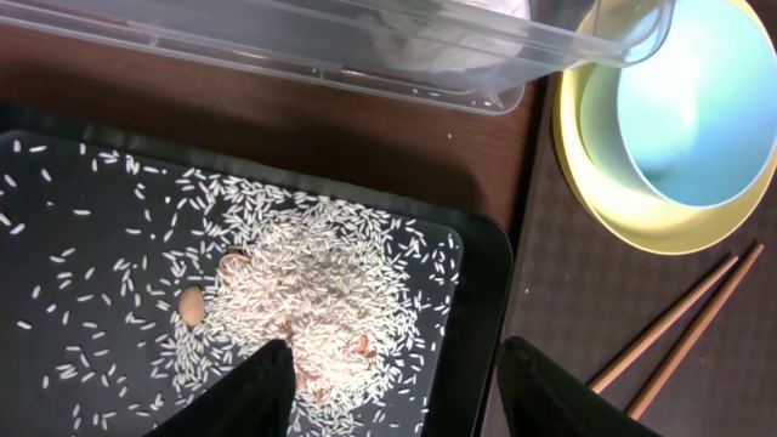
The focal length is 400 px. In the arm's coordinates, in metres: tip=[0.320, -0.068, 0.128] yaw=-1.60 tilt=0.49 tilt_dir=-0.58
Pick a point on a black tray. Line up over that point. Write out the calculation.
Black tray: pixel (463, 372)
Going straight down, the gripper lands at: (327, 270)
Error right in the picture ≈ 0.078 m
Error up in the picture ≈ -0.062 m
Picture right, in the arm's axes = (cos(yaw), sin(yaw)) = (cos(-1.60), sin(-1.60)) = (-0.029, -1.000)
Picture up, in the arm's axes = (-sin(yaw), cos(yaw)) = (1.000, -0.029)
Move = error right · picture right + error up · picture up = 0.078 · (-0.029, -1.000) + (-0.062) · (1.000, -0.029) = (-0.064, -0.076) m
Goal = tip + move = (0.320, -0.068) + (-0.064, -0.076) = (0.256, -0.144) m
Length of the move = √((-0.064)² + (-0.076)²) = 0.099 m
Already lined up (within 0.02 m)? 0.099 ≥ 0.02, so no
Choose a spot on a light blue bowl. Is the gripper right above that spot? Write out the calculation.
Light blue bowl: pixel (678, 111)
Going straight down, the gripper lands at: (327, 270)
Error right in the picture ≈ 0.242 m
Error up in the picture ≈ 0.103 m
Picture right, in the arm's axes = (cos(yaw), sin(yaw)) = (cos(-1.60), sin(-1.60)) = (-0.029, -1.000)
Picture up, in the arm's axes = (-sin(yaw), cos(yaw)) = (1.000, -0.029)
Move = error right · picture right + error up · picture up = 0.242 · (-0.029, -1.000) + 0.103 · (1.000, -0.029) = (0.096, -0.245) m
Goal = tip + move = (0.320, -0.068) + (0.096, -0.245) = (0.416, -0.313) m
Length of the move = √(0.096² + (-0.245)²) = 0.263 m
Lined up (within 0.02 m)? 0.263 ≥ 0.02, so no
